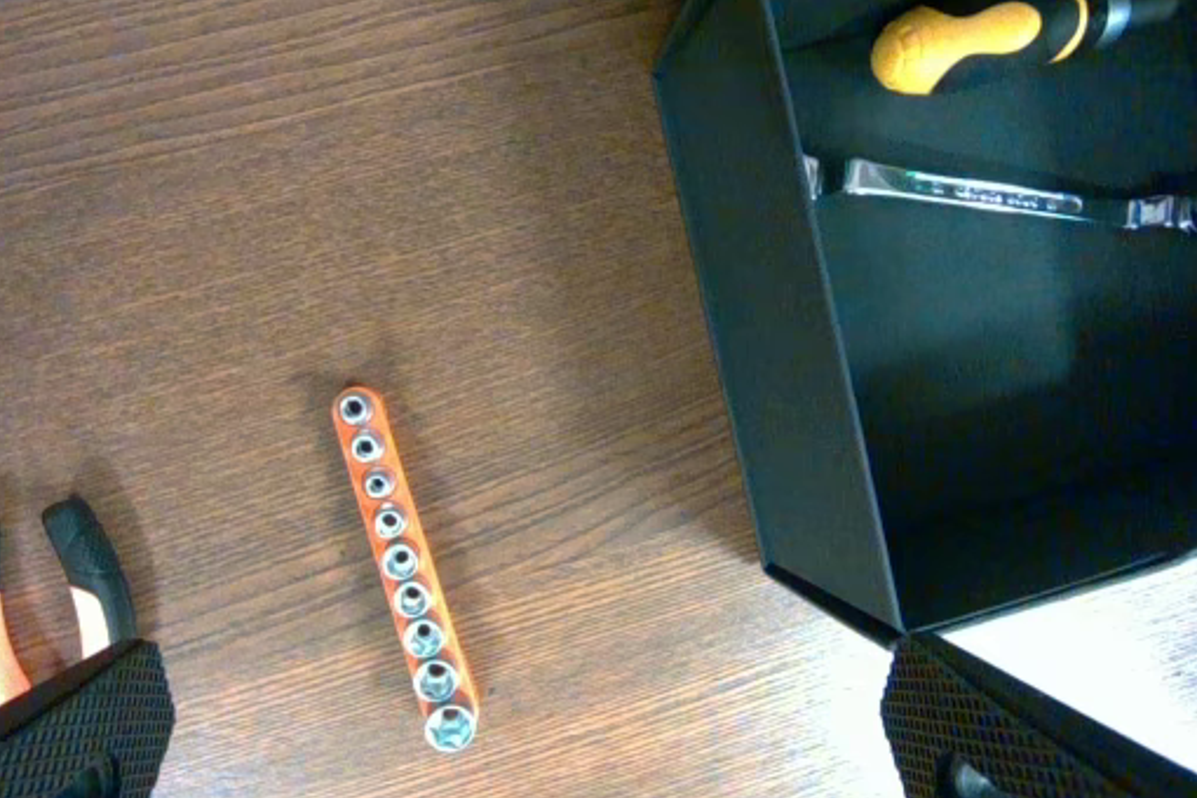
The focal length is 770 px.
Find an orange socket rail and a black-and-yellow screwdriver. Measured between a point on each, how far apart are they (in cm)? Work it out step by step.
Orange socket rail: at (360, 418), depth ~ 24.1 cm
Black-and-yellow screwdriver: at (996, 31), depth ~ 24.0 cm
Offset across the image ~ 23.7 cm
Depth offset = 24.1 - 24.0 = 0.1 cm
Straight-line distance = sqrt(offset across the image**2 + depth offset**2) = sqrt(23.7**2 + 0.1**2) = 23.7 cm
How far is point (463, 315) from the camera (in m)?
0.260
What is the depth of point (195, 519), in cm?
25.4
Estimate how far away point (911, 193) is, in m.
0.262
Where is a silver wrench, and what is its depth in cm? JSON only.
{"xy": [1191, 214], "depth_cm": 27.5}
